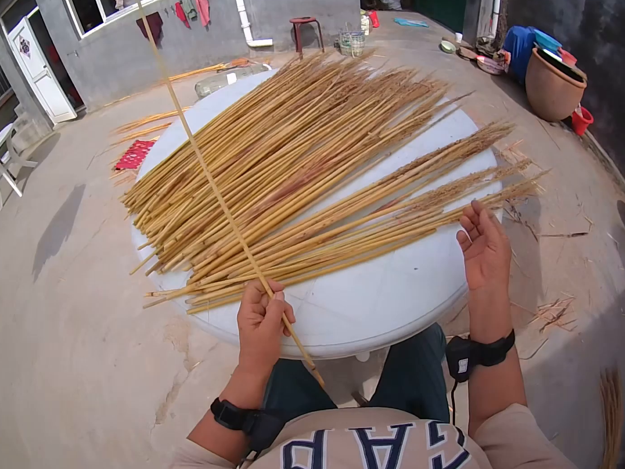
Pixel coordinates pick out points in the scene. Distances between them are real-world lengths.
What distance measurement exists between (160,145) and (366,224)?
56.2 cm

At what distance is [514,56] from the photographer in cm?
202.8

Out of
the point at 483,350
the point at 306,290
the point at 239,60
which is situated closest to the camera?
the point at 483,350

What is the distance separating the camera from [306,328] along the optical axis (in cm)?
38.6

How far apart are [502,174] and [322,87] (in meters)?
0.521

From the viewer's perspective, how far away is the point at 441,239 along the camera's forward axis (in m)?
0.446

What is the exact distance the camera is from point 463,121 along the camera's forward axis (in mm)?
624

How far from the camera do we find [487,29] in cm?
257.0

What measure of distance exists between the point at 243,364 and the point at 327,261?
19.9 centimetres

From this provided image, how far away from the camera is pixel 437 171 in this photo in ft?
1.681

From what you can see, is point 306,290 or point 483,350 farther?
point 306,290

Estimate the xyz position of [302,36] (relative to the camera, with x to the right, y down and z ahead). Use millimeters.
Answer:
(-65, -2178, 2481)

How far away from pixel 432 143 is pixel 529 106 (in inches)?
103.98

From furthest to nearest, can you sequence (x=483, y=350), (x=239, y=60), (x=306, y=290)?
1. (x=239, y=60)
2. (x=306, y=290)
3. (x=483, y=350)

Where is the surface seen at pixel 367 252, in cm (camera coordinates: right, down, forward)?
(8.8, 2.9, 43.6)

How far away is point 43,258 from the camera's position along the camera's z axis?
50.31 inches

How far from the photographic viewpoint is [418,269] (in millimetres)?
422

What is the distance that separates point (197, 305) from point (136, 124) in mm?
2387

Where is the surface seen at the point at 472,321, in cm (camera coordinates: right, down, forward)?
(23.1, 12.6, 33.5)

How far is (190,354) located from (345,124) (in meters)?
1.055

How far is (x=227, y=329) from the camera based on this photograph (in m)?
0.387

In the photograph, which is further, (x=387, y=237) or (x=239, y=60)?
(x=239, y=60)
